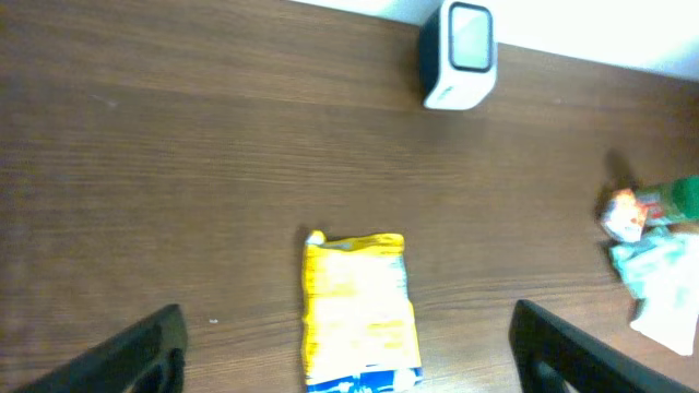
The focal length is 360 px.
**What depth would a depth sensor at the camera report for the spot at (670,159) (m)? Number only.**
0.693

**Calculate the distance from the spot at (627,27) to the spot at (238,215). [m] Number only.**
0.704

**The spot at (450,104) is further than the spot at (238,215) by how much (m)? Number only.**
0.127

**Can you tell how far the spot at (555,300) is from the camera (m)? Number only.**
0.498

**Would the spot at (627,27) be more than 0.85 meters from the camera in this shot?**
No.

